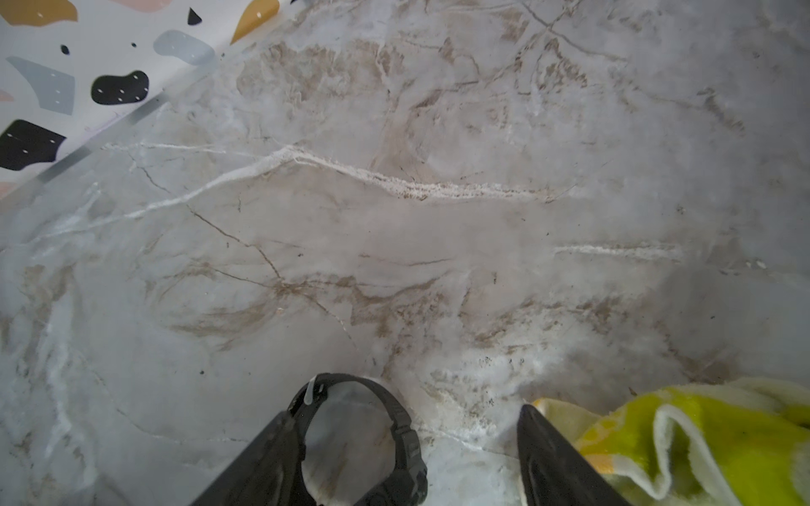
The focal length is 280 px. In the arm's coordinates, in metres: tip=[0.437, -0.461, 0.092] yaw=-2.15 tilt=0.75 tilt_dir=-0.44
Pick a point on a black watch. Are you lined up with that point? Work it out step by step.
Black watch: at (405, 438)
Where the gripper would land if lowered vertically: (416, 390)
Error right in the image ≈ -0.005 m
Error up in the image ≈ -0.019 m
Image right, in the arm's axes = (cos(yaw), sin(yaw)) = (cos(-2.15), sin(-2.15)) = (-0.547, -0.837)
Image up, in the arm's axes = (-sin(yaw), cos(yaw)) = (0.837, -0.547)
Move = error right * image right + error up * image up = -0.005 * (-0.547, -0.837) + (-0.019) * (0.837, -0.547) = (-0.013, 0.015) m
New position = tip + move = (0.437, -0.461) + (-0.013, 0.015) = (0.424, -0.446) m
Distance to move = sqrt((-0.013)^2 + 0.015^2) = 0.01985 m
Lined up (within 0.02 m)? 0.01985 < 0.02, so yes
